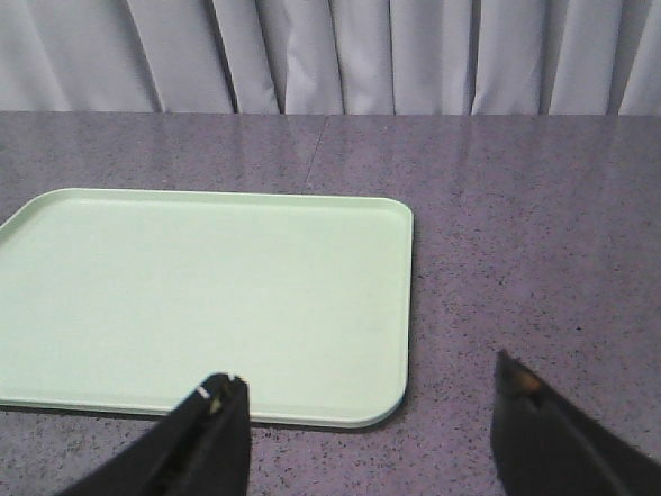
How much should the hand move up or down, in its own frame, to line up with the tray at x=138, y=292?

Down: 0.111 m.

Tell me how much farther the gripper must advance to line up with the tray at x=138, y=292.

0.305 m.

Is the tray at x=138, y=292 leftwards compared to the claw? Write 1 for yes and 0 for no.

1

